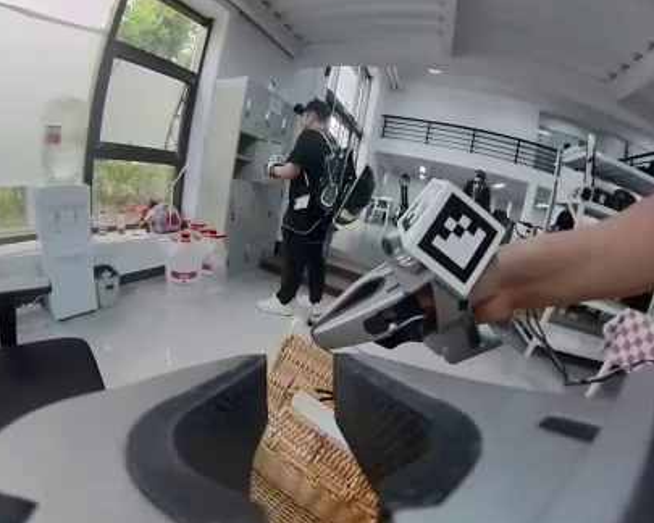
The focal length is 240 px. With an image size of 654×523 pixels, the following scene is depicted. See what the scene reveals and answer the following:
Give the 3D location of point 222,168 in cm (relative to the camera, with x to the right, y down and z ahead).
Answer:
(-92.0, -81.3, 190.9)

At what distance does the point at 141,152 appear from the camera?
1.656 m

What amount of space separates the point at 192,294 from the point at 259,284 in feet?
2.401

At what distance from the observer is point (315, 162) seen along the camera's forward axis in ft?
5.321

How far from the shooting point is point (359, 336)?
0.235 m

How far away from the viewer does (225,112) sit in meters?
1.780

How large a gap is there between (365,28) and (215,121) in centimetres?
203.4

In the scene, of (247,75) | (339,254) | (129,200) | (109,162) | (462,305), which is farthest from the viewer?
(339,254)

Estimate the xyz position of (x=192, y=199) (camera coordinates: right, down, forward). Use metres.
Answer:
(-1.318, -0.598, 2.116)

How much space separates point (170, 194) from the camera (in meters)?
2.065

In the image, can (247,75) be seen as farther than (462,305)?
Yes

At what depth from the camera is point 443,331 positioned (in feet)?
0.742

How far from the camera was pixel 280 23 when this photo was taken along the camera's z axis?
2.024 metres

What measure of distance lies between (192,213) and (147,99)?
46.62 inches

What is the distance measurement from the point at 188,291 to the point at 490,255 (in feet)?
6.485

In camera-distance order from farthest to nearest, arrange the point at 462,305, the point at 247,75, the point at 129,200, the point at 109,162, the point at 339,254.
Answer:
the point at 339,254
the point at 247,75
the point at 129,200
the point at 109,162
the point at 462,305

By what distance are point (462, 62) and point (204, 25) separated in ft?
9.111

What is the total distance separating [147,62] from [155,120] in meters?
0.542

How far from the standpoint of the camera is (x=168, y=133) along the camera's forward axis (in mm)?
1859

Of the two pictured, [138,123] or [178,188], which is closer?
[138,123]

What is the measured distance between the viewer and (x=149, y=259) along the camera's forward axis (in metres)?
1.810

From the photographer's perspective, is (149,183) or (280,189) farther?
(280,189)

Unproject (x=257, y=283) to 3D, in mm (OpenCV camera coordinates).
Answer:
(-698, 231, 2400)
